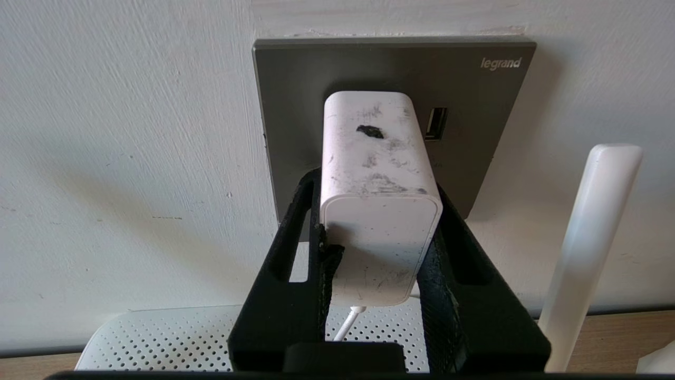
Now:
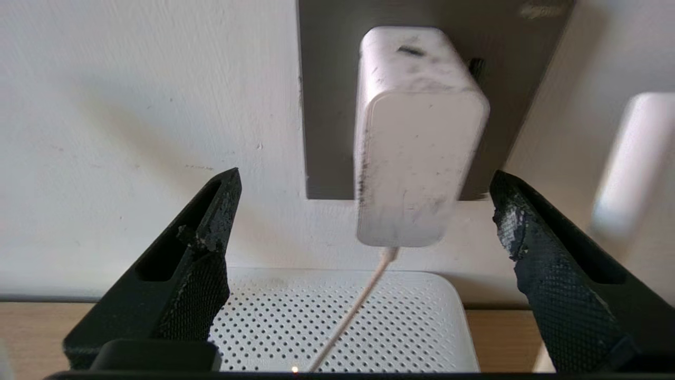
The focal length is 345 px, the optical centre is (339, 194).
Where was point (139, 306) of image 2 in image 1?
on the gripper
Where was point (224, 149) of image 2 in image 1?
[192, 199]
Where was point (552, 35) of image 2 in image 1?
[513, 82]
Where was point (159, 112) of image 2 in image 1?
[119, 168]
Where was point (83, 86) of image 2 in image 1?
[32, 148]
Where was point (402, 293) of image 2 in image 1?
[383, 320]
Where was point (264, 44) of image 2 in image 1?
[225, 100]
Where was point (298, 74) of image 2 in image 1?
[263, 126]
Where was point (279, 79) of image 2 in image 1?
[243, 132]
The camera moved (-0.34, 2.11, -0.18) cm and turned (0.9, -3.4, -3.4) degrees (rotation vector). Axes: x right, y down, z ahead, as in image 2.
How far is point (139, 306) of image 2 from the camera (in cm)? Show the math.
In image 1: it moves with the camera, so can't triangulate
Depth by eye ≈ 6.6 cm
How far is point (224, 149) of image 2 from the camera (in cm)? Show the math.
In image 1: (192, 199)
Lens distortion: small
Corrected for the turn = (192, 199) rotated by (-0.9, 3.4, 3.4) degrees = (215, 196)
Disparity in y = 196 − 149 = 47 px
Pixels from centre = 196 − 194 = 2 px
Depth = (focal length × move down − pixels from centre × move ahead) ÷ disparity = (345 × 2.11 − 2 × (-0.18)) ÷ 47 = (727.95 − (-0.36)) ÷ 47 = 728.31 ÷ 47 = 15.5 cm
